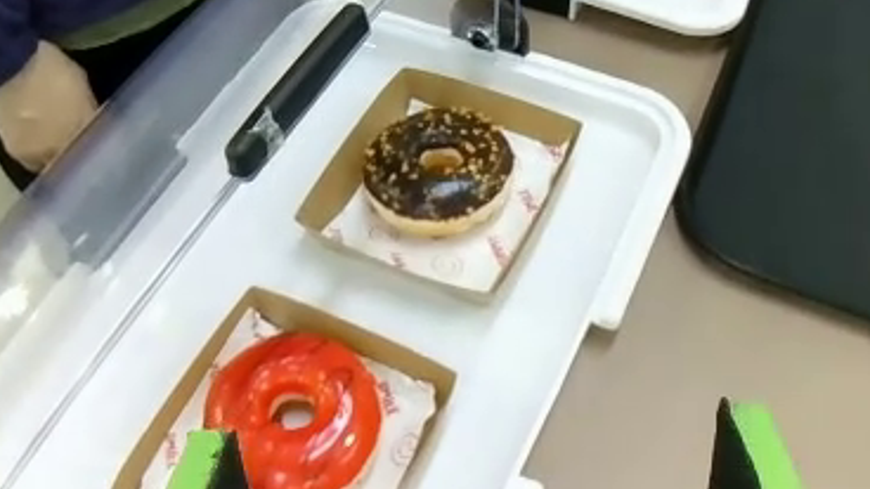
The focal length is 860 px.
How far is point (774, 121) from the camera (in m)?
0.572
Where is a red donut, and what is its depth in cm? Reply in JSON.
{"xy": [306, 464], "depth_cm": 39.6}
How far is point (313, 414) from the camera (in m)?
0.438
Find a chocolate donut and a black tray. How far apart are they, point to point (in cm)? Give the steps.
Chocolate donut: at (438, 168), depth ≈ 52.2 cm
Black tray: at (868, 161), depth ≈ 54.5 cm
Difference in the image plane ≈ 30.4 cm
Depth difference = 54.5 − 52.2 = 2.3 cm
Distance = √(difference in the image plane² + depth difference²) = √(30.4² + 2.3²) = 30.5 cm
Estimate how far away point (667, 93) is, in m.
0.592
